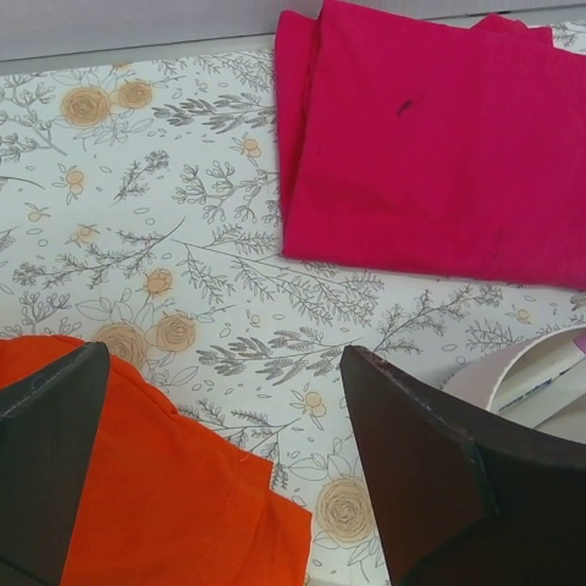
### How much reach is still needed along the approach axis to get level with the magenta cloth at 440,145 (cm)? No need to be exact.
About 24 centimeters.

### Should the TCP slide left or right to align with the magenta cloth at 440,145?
I'd say right.

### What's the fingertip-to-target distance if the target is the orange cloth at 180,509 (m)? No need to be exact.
Roughly 0.15 meters.

